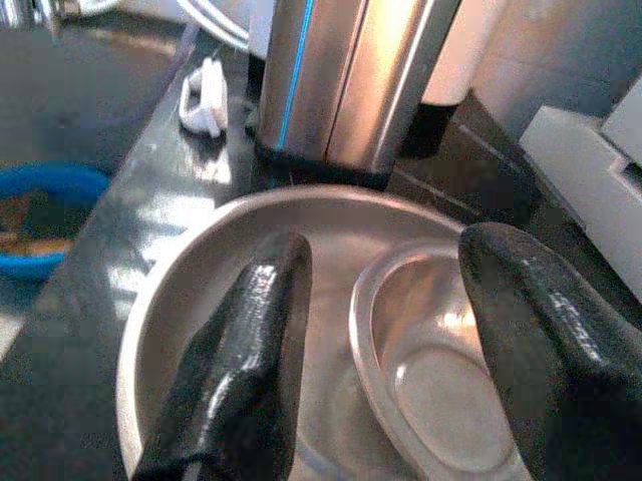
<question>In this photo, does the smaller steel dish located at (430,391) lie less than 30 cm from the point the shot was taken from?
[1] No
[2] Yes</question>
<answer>[2]</answer>
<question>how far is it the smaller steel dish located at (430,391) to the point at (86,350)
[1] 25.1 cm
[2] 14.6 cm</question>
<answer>[2]</answer>
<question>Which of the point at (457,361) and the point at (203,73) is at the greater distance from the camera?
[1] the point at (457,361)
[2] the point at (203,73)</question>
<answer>[2]</answer>
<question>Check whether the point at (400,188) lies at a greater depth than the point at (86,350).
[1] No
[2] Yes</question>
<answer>[2]</answer>
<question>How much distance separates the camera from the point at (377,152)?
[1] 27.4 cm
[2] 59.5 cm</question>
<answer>[1]</answer>
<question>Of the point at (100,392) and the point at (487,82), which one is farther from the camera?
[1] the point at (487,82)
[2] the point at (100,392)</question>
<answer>[1]</answer>
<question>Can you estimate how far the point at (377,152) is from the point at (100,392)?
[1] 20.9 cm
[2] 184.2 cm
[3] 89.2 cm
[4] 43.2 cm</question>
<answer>[1]</answer>
